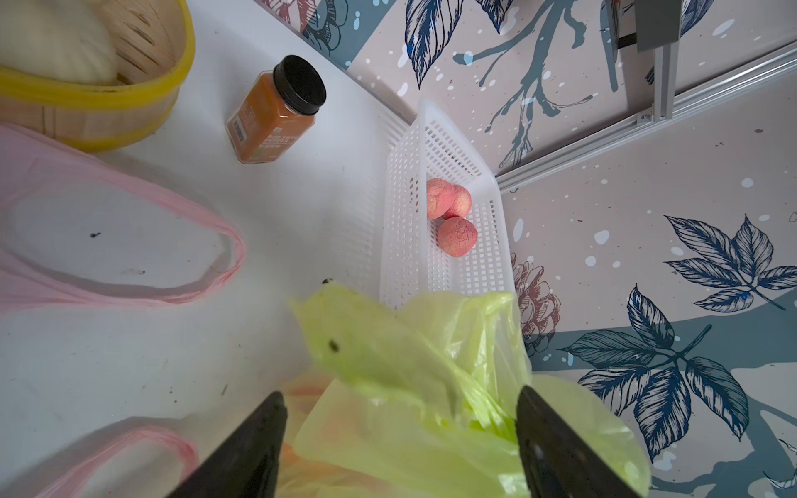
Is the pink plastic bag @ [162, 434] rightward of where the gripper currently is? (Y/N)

N

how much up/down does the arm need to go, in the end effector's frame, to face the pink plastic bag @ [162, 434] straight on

Around 0.105 metres down, I think.

